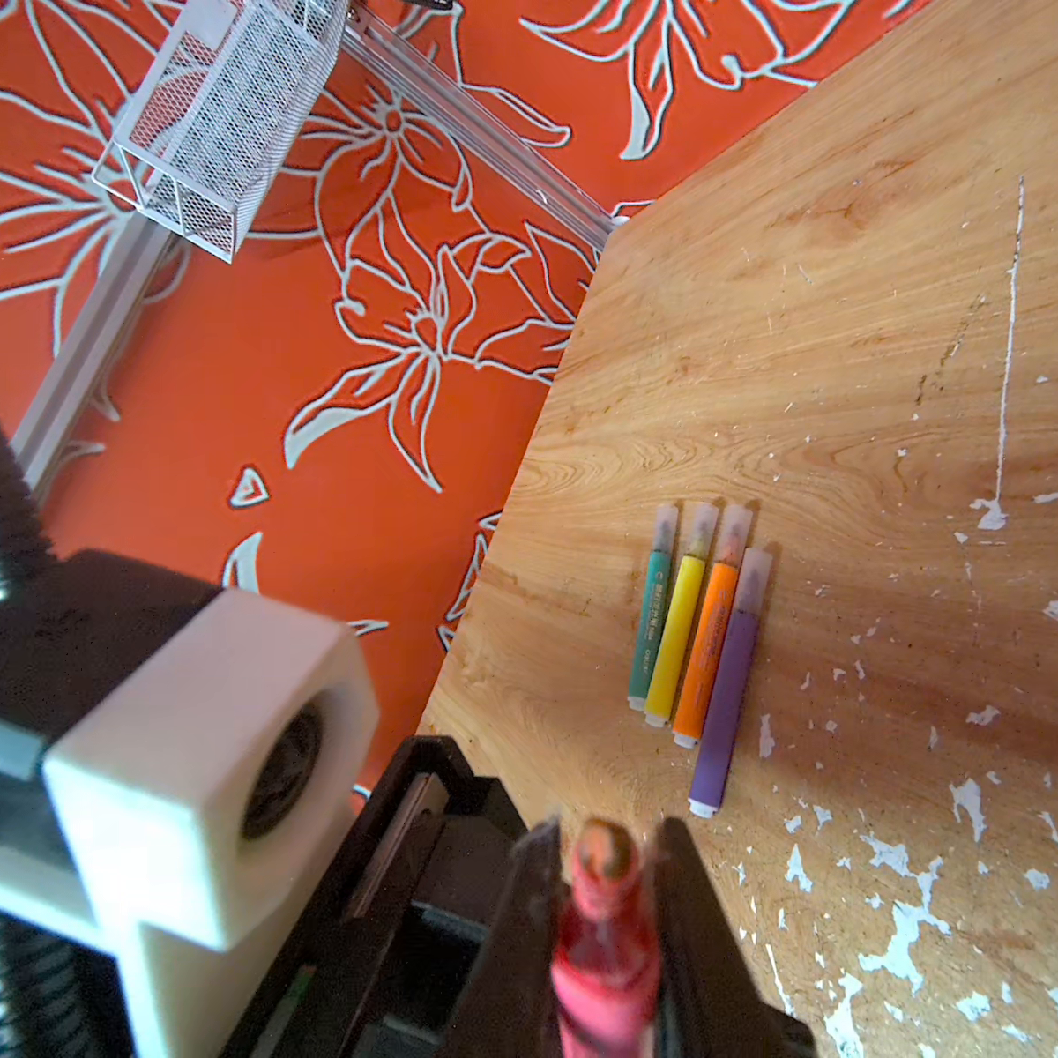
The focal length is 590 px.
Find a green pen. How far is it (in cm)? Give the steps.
Pixel: (647, 631)
Endpoints: (638, 710), (670, 504)
Size in pixels = √((670 - 638)² + (710 - 504)²) = 208 px
Real size ≈ 13.7 cm
Distance from the camera = focal length × real size / size in pixels = 590 × 13.7 / 208 = 38.9 cm
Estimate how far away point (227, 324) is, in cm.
61.9
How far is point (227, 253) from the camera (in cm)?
58.9
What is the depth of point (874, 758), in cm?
24.9
